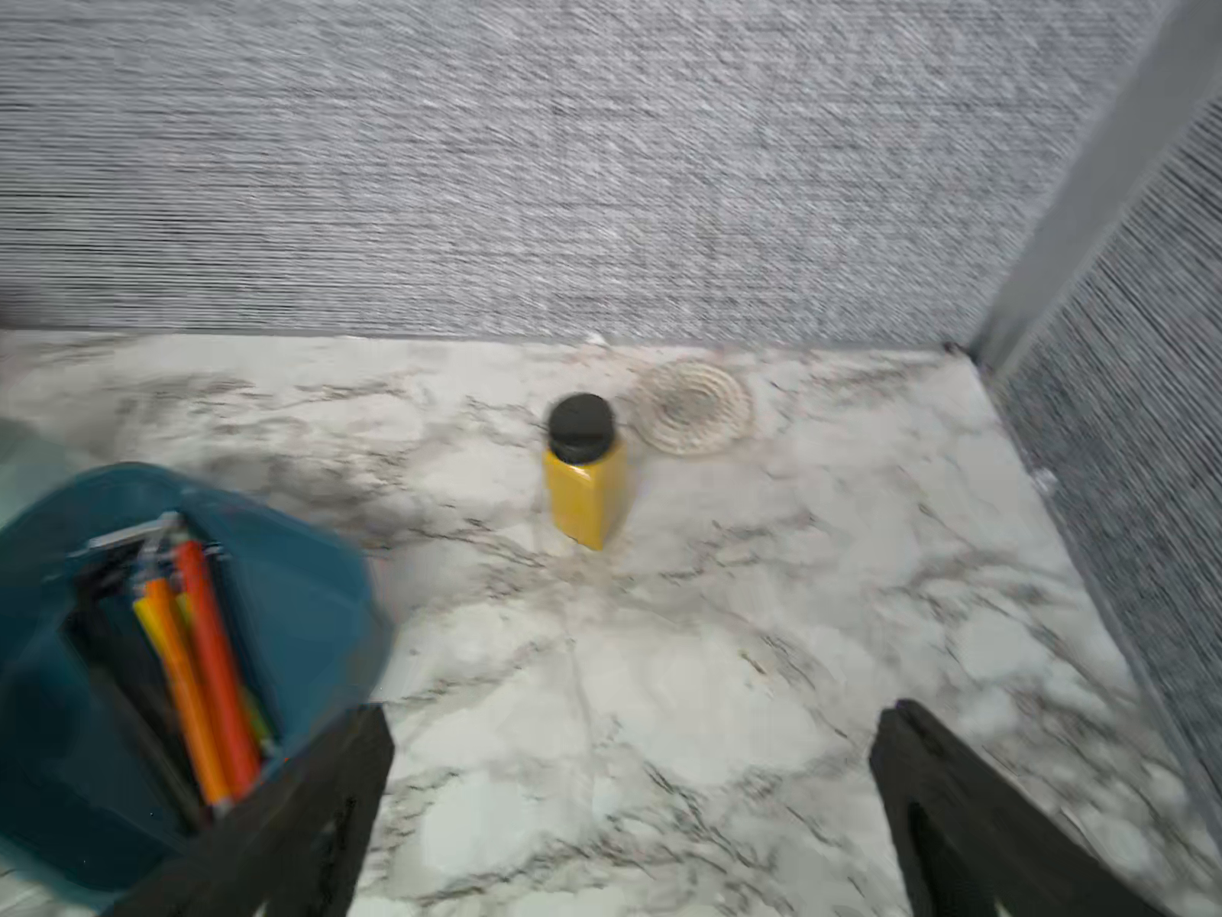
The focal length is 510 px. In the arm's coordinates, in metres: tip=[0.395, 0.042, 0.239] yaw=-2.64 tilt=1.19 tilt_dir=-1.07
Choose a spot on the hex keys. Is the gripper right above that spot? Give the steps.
Hex keys: at (232, 702)
Going straight down, the gripper lands at: (641, 868)
Error right in the image ≈ -0.239 m
Error up in the image ≈ 0.069 m
Image right, in the arm's axes = (cos(yaw), sin(yaw)) = (cos(-2.64), sin(-2.64)) = (-0.877, -0.481)
Image up, in the arm's axes = (-sin(yaw), cos(yaw)) = (0.481, -0.877)
Move = error right × image right + error up × image up = -0.239 × (-0.877, -0.481) + 0.069 × (0.481, -0.877) = (0.243, 0.054) m
Goal = tip + move = (0.395, 0.042) + (0.243, 0.054) = (0.638, 0.096) m
Length of the move = √(0.243² + 0.054²) = 0.249 m
Lined up (within 0.02 m)? 0.249 ≥ 0.02, so no
